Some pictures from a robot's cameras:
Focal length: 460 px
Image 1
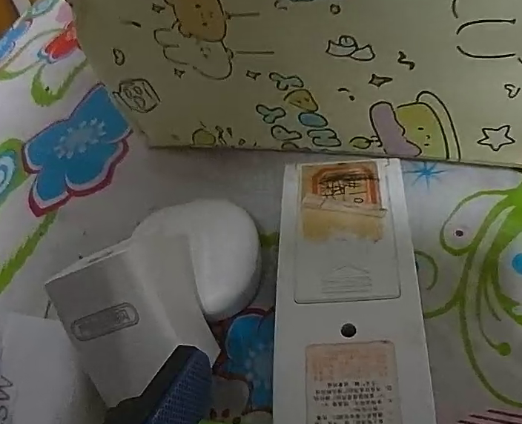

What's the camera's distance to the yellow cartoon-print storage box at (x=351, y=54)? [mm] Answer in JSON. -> {"estimate_mm": 138}
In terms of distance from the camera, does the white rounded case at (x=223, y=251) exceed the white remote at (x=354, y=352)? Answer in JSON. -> {"estimate": true}
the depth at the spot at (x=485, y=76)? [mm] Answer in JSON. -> {"estimate_mm": 129}
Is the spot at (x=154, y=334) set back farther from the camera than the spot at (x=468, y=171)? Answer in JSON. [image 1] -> {"estimate": false}
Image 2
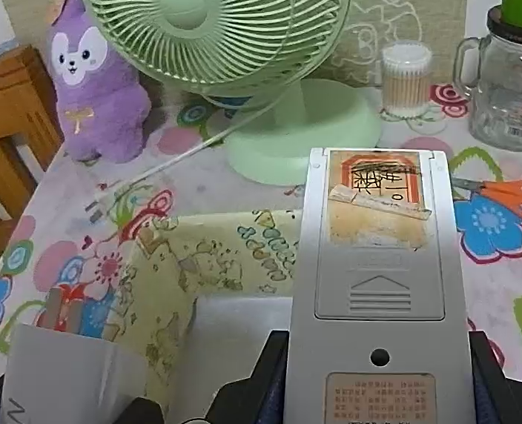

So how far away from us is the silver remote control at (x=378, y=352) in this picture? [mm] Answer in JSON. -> {"estimate_mm": 100}
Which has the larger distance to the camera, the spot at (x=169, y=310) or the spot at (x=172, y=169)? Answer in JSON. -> {"estimate": "spot at (x=172, y=169)"}
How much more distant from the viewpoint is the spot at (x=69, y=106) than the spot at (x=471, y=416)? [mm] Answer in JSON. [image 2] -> {"estimate_mm": 419}
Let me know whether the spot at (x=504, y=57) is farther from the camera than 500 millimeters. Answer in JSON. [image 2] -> {"estimate": false}
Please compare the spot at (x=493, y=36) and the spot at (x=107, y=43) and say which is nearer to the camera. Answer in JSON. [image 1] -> {"estimate": "spot at (x=493, y=36)"}
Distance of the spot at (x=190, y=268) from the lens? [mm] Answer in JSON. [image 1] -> {"estimate_mm": 149}
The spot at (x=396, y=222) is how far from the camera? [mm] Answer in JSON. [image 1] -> {"estimate_mm": 145}
